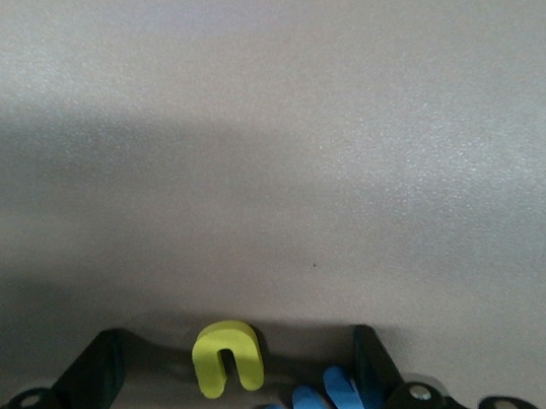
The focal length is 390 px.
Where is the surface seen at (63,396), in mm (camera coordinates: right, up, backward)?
(-60, -55, -112)

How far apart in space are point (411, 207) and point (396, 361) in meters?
0.058

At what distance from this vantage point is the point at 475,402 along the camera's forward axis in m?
0.150

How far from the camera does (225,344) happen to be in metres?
0.139

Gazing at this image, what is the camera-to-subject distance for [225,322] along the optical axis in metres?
0.144

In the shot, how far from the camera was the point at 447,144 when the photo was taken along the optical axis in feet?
0.456

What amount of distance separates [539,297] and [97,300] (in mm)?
162

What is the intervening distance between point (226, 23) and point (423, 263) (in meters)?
0.110

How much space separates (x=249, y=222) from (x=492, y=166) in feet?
0.292

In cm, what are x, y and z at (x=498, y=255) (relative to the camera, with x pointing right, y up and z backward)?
(8.2, -1.8, -14.4)

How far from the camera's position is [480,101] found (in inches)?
5.41

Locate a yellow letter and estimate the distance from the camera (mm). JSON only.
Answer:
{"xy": [227, 335], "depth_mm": 139}

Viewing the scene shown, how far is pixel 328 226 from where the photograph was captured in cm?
14.2

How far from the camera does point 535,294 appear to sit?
145 mm

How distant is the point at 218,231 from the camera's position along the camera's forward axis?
0.142 m
